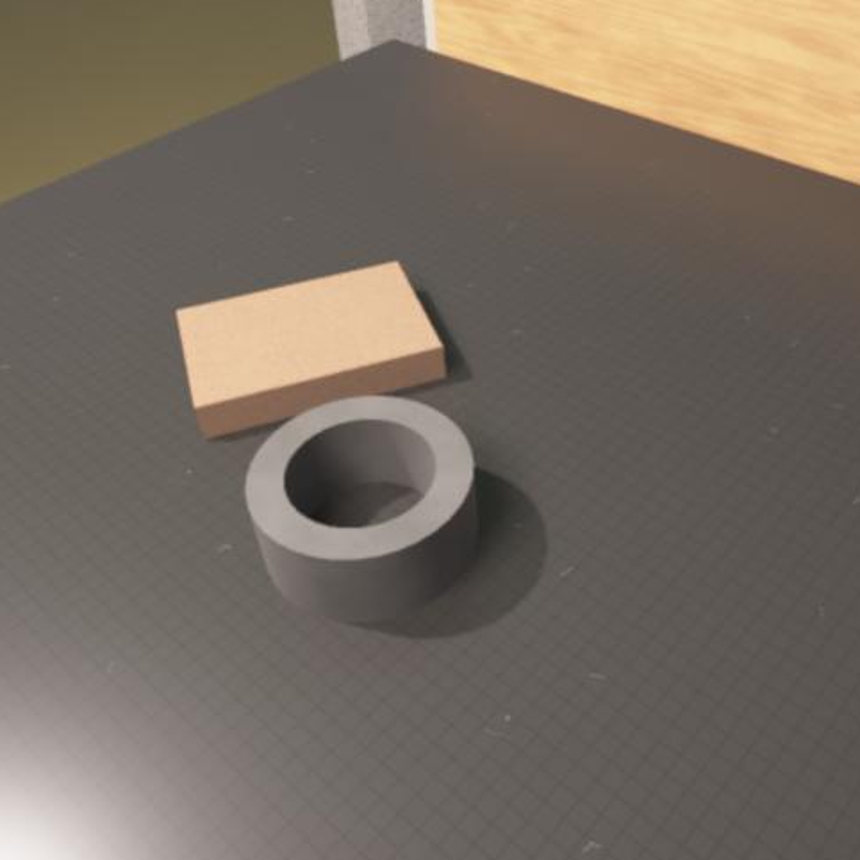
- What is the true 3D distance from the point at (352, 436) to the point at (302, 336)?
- Around 11.4 cm.
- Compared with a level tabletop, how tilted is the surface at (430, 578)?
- Around 90 degrees.
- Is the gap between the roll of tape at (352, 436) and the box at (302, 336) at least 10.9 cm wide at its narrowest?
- No.
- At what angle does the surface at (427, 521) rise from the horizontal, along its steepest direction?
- Around 1 degree.
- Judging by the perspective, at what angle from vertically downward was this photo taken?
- Around 47 degrees.
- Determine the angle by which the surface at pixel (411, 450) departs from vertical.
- Around 0 degrees.
